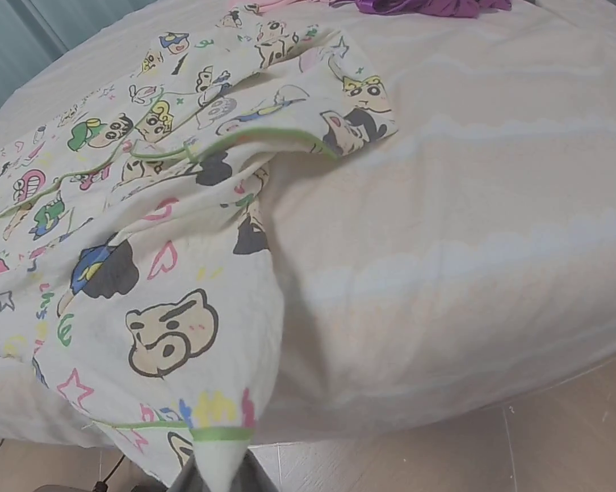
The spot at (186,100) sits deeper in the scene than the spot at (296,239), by 9.7 cm.
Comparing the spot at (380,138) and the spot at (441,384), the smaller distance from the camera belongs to the spot at (441,384).
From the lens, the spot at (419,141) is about 17.8 cm away.
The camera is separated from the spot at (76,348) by 9.7 cm.
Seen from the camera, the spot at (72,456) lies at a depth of 40.9 cm.
